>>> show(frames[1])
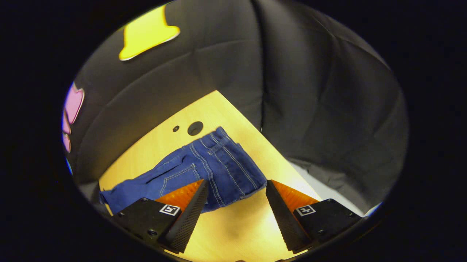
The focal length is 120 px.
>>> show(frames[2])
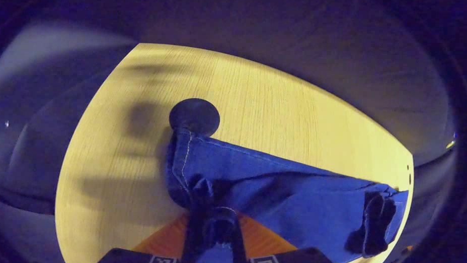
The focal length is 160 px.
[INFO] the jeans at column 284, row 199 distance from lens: 15.0 centimetres.
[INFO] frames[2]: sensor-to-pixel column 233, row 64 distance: 23.0 centimetres.
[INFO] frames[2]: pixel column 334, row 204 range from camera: 17.0 centimetres.
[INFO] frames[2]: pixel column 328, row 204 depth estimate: 16.7 centimetres.
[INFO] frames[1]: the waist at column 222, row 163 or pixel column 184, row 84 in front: The waist at column 222, row 163.
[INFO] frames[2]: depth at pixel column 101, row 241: 9.1 centimetres.
